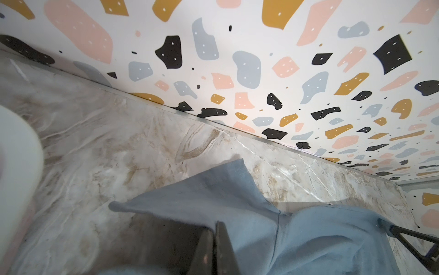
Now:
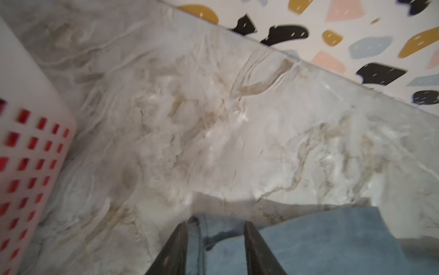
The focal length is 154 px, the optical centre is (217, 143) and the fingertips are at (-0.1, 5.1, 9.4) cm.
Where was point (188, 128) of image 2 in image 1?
[142, 191]
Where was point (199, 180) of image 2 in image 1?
[152, 233]
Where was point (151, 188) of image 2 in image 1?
[108, 251]
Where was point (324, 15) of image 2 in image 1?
[233, 106]
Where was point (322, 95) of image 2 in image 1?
[240, 152]
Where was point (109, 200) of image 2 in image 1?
[66, 272]
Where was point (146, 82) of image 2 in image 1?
[103, 158]
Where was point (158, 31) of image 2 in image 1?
[114, 116]
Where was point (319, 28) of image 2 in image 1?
[232, 111]
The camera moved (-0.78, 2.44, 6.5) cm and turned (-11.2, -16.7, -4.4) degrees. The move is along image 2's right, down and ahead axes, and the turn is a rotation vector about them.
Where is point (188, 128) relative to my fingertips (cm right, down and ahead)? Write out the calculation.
In image 1: (142, 191)
Lens distortion: small, but non-square pixels can throw off triangulation
Estimated depth ≈ 15.1 cm
Right of the camera = (x - centre x) * depth / focal length = (188 - 217) * 15.1 / 154 = -2.8 cm
Down from the camera = (y - centre y) * depth / focal length = (128 - 143) * 15.1 / 154 = -1.5 cm
From the fingertips = (right, down, depth) - fingertips = (-2.8, -1.5, 15.1) - (-0.1, 5.1, 9.4) = (-2.7, -6.6, 5.7) cm
Between the fingers? no
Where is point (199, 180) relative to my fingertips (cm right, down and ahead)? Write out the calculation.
In image 1: (152, 233)
Lens distortion: small
Corrected for the turn = (152, 233) rotated by (11.2, 16.7, 4.4) degrees = (199, 189)
Parallax in y = 189 - 180 = 9 px, too small to triangulate
Estimated depth ≈ 14.5 cm
Right of the camera ≈ -1.6 cm
Down from the camera ≈ 3.2 cm
From the fingertips = (right, down, depth) - fingertips = (-1.6, 3.2, 14.5) - (-0.1, 5.1, 9.4) = (-1.5, -1.9, 5.1) cm
Between the fingers? no
